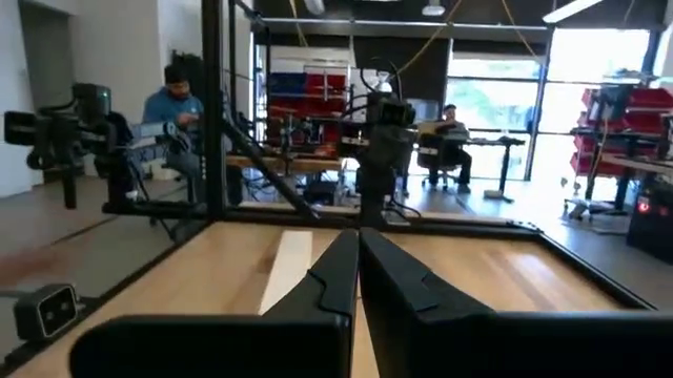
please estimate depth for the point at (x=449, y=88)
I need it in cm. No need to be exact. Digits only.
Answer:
388
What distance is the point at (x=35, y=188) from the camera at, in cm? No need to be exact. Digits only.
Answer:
353
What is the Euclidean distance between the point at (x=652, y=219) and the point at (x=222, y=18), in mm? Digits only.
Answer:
3392
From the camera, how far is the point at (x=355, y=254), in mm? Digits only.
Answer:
84
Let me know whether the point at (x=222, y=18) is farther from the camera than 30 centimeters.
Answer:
Yes
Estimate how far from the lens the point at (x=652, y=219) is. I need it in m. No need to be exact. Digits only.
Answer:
2.63
